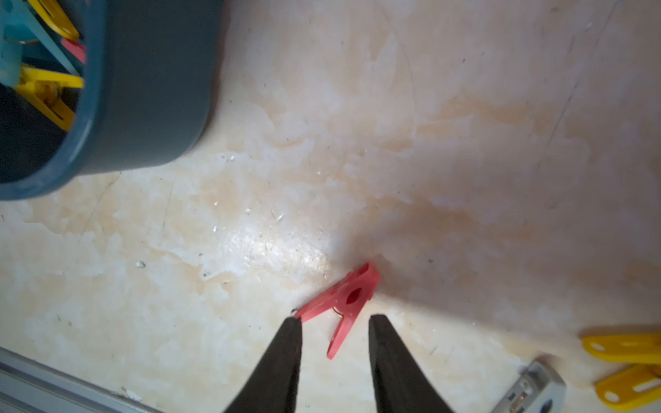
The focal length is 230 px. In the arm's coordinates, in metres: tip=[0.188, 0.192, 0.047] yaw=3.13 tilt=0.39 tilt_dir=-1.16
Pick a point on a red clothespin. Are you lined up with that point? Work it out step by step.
Red clothespin: at (347, 296)
Going straight down, the gripper lands at: (349, 298)
Offset right in the picture ≈ -0.001 m
Offset up in the picture ≈ 0.001 m
Picture right, in the arm's axes = (cos(yaw), sin(yaw)) = (cos(3.13), sin(3.13)) = (-1.000, 0.012)
Picture up, in the arm's axes = (-sin(yaw), cos(yaw)) = (-0.012, -1.000)
Move = offset right · picture right + offset up · picture up = -0.001 · (-1.000, 0.012) + 0.001 · (-0.012, -1.000) = (0.001, -0.001) m
Target = tip + move = (0.188, 0.192) + (0.001, -0.001) = (0.189, 0.191) m
Length of the move = √(0.001² + (-0.001)²) = 0.001 m
Lined up (within 0.02 m)? 0.001 < 0.02, so yes
